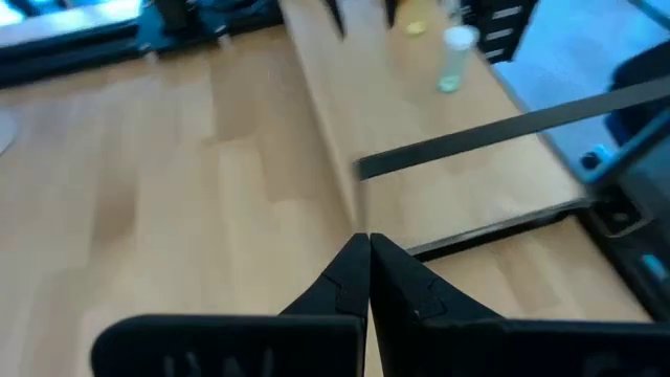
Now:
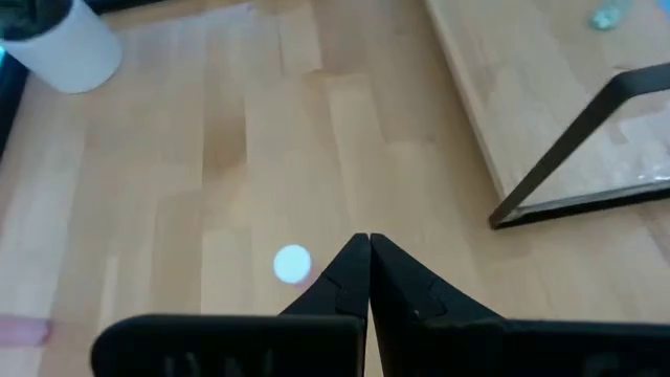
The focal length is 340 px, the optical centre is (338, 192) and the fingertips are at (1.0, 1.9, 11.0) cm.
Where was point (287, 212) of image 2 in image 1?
[170, 279]
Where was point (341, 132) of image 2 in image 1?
[229, 195]
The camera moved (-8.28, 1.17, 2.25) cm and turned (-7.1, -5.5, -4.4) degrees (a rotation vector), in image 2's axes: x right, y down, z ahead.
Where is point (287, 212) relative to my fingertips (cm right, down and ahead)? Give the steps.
In image 1: (170, 279)
Lens distortion: small
Corrected for the turn = (170, 279) rotated by (7.1, 5.5, 4.4) degrees = (208, 222)
Disparity in x = 208 − 287 = -79 px
Pixels from centre = 208 − 338 = -130 px
Depth = (focal length × move right − pixels from centre × move ahead) ÷ disparity = (340 × (-8.28) − (-130) × 2.25) ÷ (-79) = (-2815.2 − (-292.5)) ÷ (-79) = -2522.7 ÷ (-79) = 31.9 cm
Right of the camera = (x − centre x) × depth ÷ focal length = (287 − 338) × 31.9 ÷ 340 = -4.8 cm
Down from the camera = (y − centre y) × depth ÷ focal length = (212 − 192) × 31.9 ÷ 340 = 1.9 cm
From the fingertips = (right, down, depth) − fingertips = (-4.8, 1.9, 31.9) − (1.0, 1.9, 11.0) = (-5.8, 0.0, 20.9) cm
Is that point where the fingertips would close? no
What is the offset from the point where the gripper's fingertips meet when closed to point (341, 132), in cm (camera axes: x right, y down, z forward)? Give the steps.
In image 1: (229, 195)
Lens distortion: small
Corrected for the turn = (229, 195) rotated by (7.1, 5.5, 4.4) degrees = (265, 146)
Disparity in x = 265 − 341 = -76 px
Pixels from centre = 265 − 338 = -73 px
Depth = (focal length × move right − pixels from centre × move ahead) ÷ disparity = (340 × (-8.28) − (-73) × 2.25) ÷ (-76) = (-2815.2 − (-164.25)) ÷ (-76) = -2650.95 ÷ (-76) = 34.9 cm
Right of the camera = (x − centre x) × depth ÷ focal length = (341 − 338) × 34.9 ÷ 340 = 0.3 cm
Down from the camera = (y − centre y) × depth ÷ focal length = (132 − 192) × 34.9 ÷ 340 = -6.2 cm
From the fingertips = (right, down, depth) − fingertips = (0.3, -6.2, 34.9) − (1.0, 1.9, 11.0) = (-0.7, -8.1, 23.9) cm
Is that point where the fingertips would close? no
